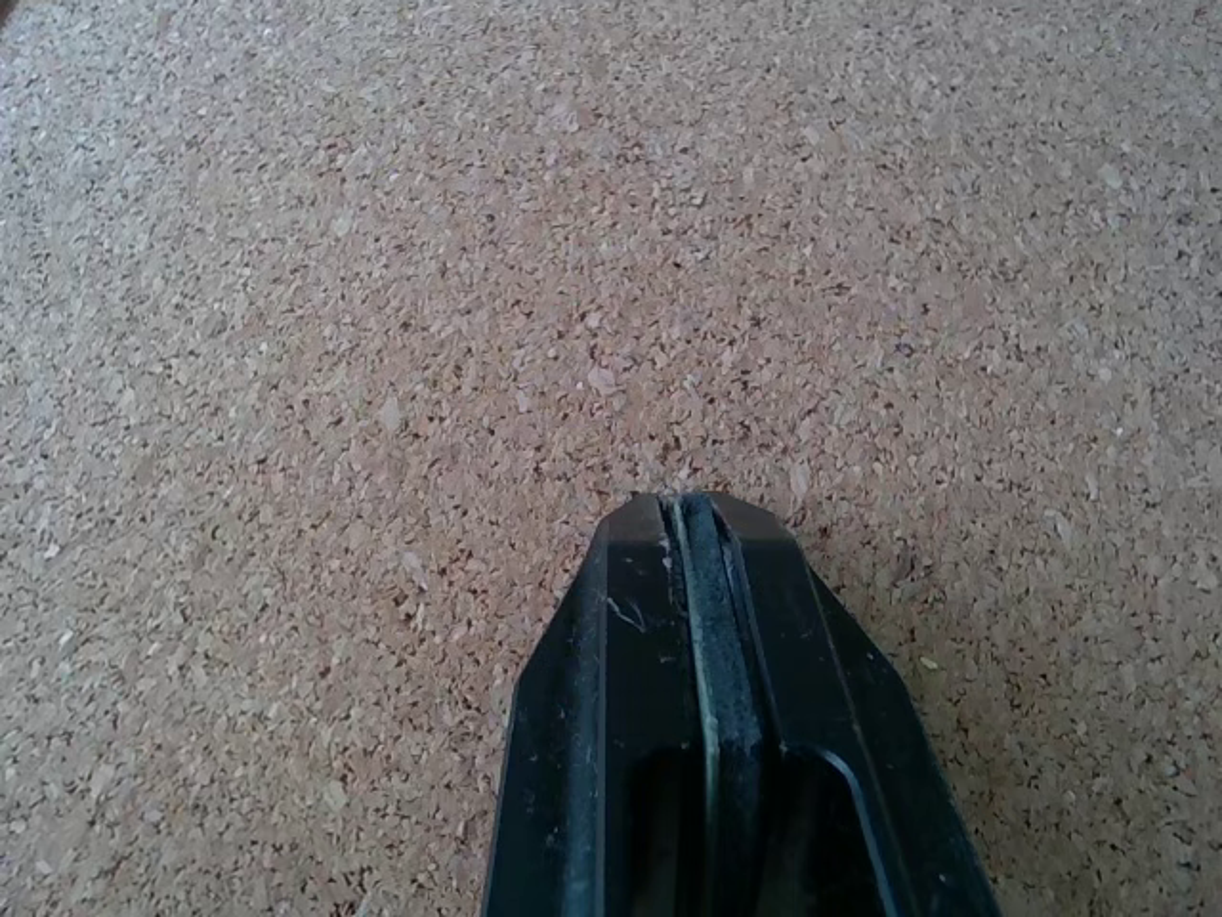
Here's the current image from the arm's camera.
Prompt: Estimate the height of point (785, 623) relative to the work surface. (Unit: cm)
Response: around 3.4 cm

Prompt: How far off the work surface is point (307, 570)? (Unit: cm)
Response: around 0.0 cm

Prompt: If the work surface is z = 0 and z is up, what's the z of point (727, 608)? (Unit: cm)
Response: around 3.1 cm

